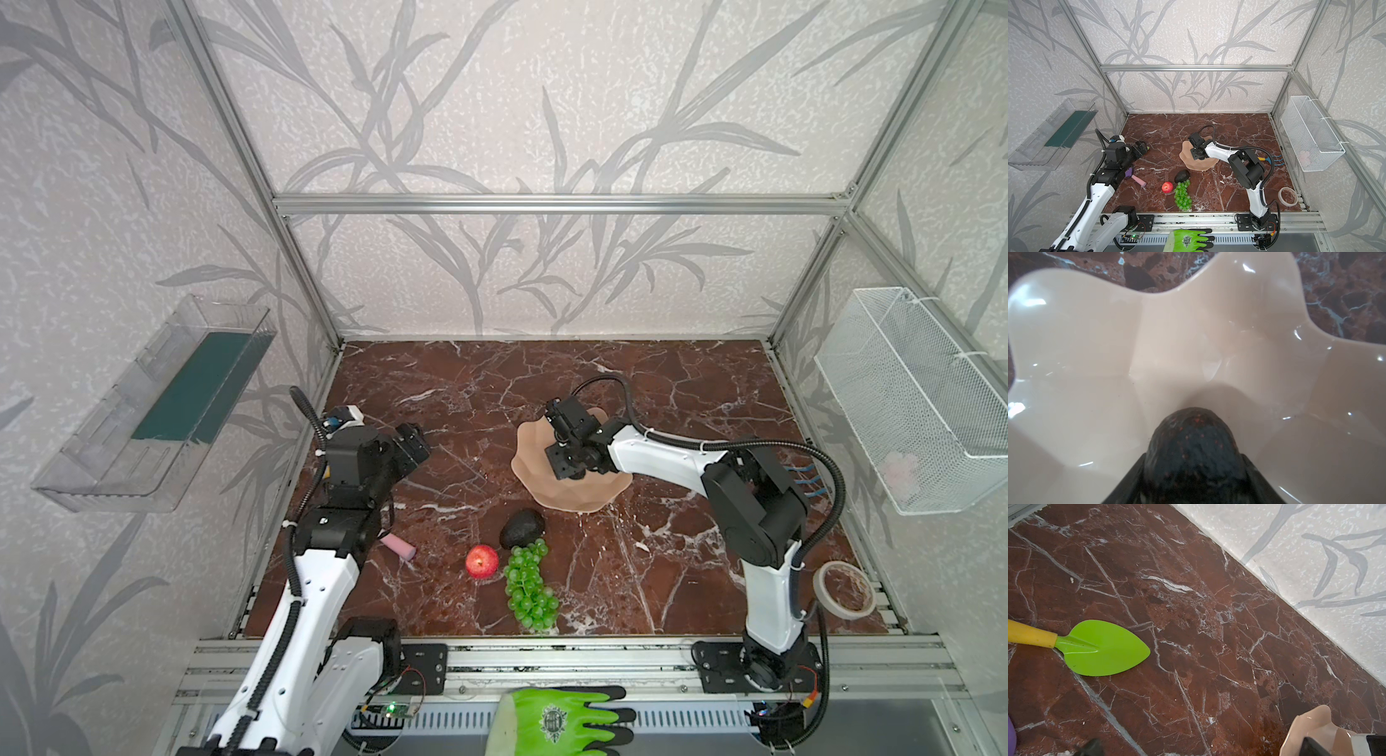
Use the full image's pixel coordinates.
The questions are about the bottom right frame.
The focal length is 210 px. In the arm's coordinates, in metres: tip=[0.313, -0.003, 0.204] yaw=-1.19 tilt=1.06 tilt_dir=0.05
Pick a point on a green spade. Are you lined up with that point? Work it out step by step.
Green spade: at (1104, 647)
Where the gripper would land, going straight down: (1114, 753)
Error right in the picture ≈ -0.036 m
Error up in the picture ≈ 0.115 m
Picture right, in the arm's axes = (cos(yaw), sin(yaw)) = (cos(-1.19), sin(-1.19)) = (0.372, -0.928)
Picture up, in the arm's axes = (-sin(yaw), cos(yaw)) = (0.928, 0.372)
Move = error right * picture right + error up * picture up = -0.036 * (0.372, -0.928) + 0.115 * (0.928, 0.372) = (0.093, 0.076) m
Target = tip + move = (0.313, -0.003) + (0.093, 0.076) = (0.406, 0.073) m
Length of the move = sqrt(0.093^2 + 0.076^2) = 0.120 m
Lined up (within 0.02 m)? 0.120 >= 0.02, so no
